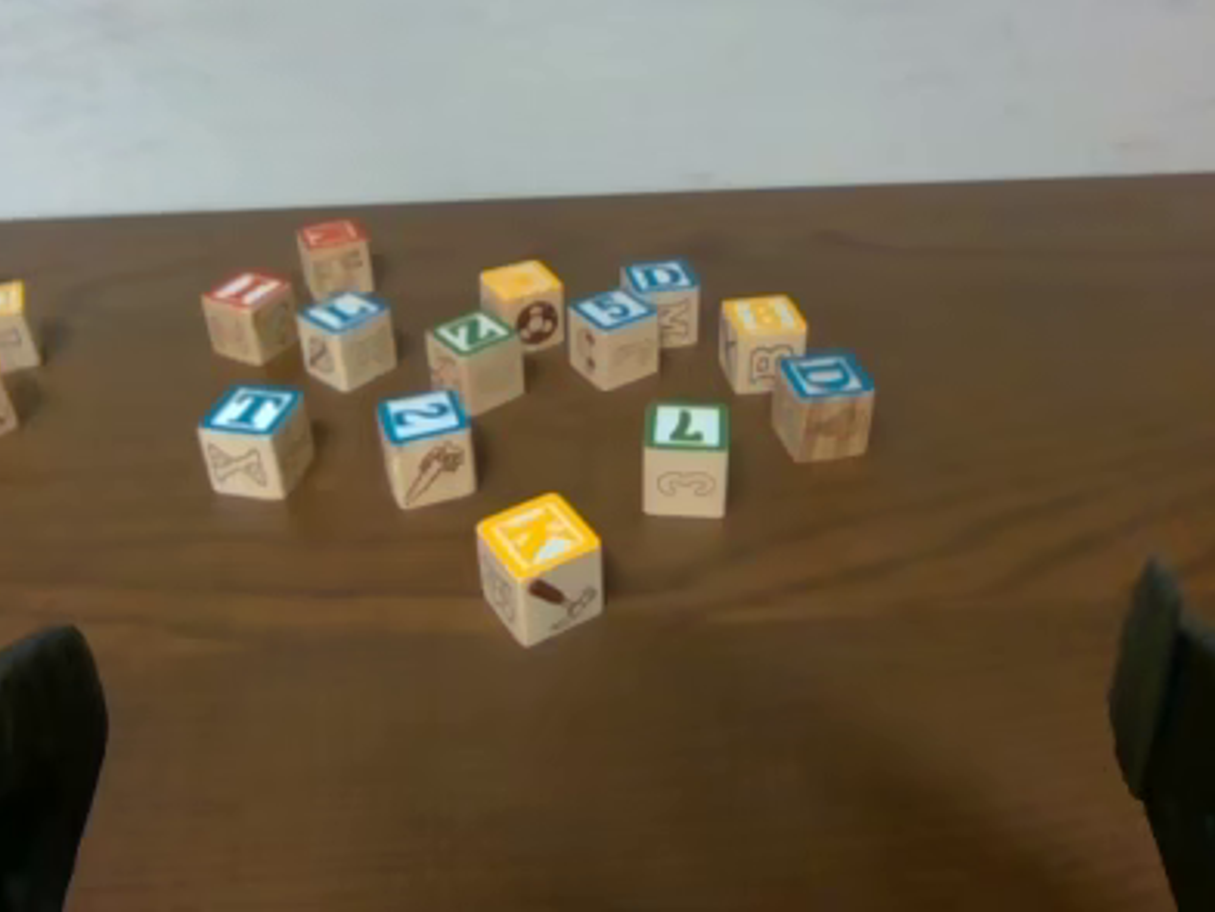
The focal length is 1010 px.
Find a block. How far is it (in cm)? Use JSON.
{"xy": [534, 541], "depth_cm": 30.8}
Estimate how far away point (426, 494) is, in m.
0.371
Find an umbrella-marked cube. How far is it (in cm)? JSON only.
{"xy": [826, 398], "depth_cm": 37.7}
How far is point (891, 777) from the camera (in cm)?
27.1
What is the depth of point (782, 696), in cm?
29.5
